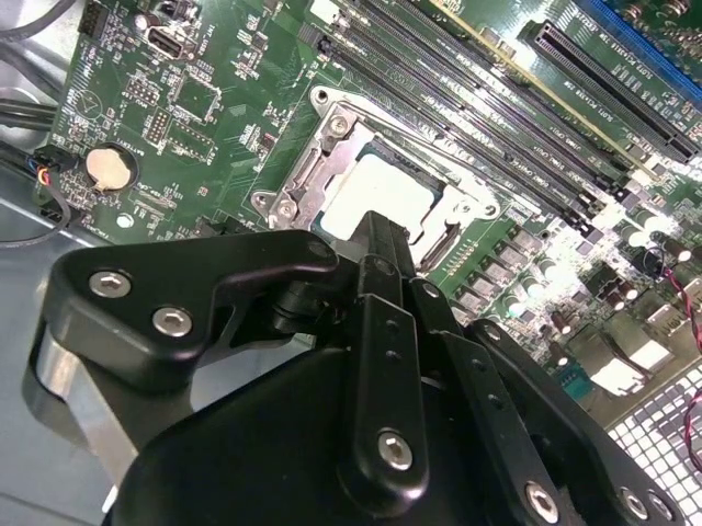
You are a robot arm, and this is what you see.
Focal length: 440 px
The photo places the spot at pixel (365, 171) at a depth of 0.194 m.
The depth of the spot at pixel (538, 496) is 0.067 m.
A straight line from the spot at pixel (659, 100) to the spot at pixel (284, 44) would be 0.161 m long.
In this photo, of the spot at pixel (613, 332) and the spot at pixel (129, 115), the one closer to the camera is the spot at pixel (129, 115).
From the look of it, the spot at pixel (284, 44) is 0.178 m from the camera.
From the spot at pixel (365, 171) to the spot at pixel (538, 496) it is 0.150 m.
